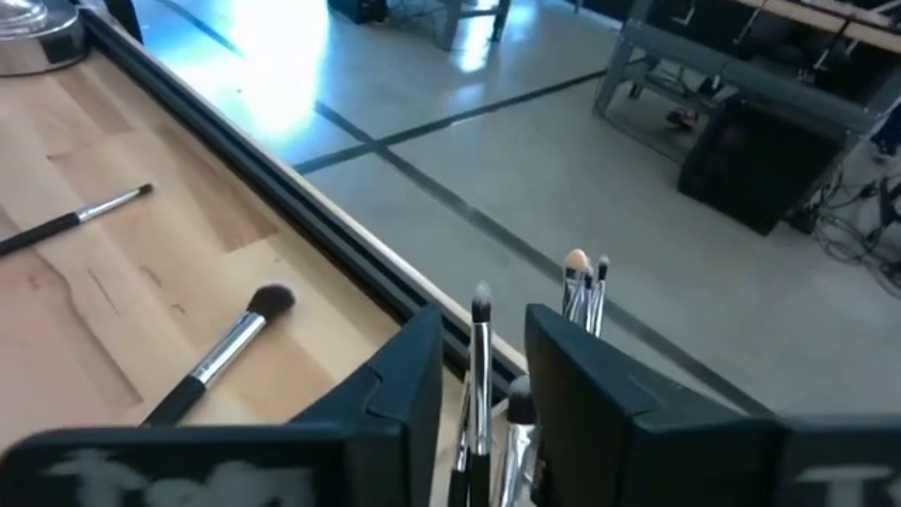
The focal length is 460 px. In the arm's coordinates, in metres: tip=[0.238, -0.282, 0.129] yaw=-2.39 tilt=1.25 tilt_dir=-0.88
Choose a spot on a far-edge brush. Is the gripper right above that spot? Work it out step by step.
Far-edge brush: at (480, 340)
Where the gripper would land: (462, 413)
Gap right in the picture ≈ 0.003 m
Gap up in the picture ≈ 0.016 m
Picture right, in the arm's axes = (cos(yaw), sin(yaw)) = (cos(-2.39), sin(-2.39)) = (-0.731, -0.683)
Picture up, in the arm's axes = (-sin(yaw), cos(yaw)) = (0.683, -0.731)
Move = gap right × picture right + gap up × picture up = 0.003 × (-0.731, -0.683) + 0.016 × (0.683, -0.731) = (0.009, -0.014) m
Target = tip + move = (0.238, -0.282) + (0.009, -0.014) = (0.247, -0.296) m
Distance to move = √(0.009² + (-0.014)²) = 0.017 m
Lined up (within 0.02 m)? 0.017 < 0.02, so yes
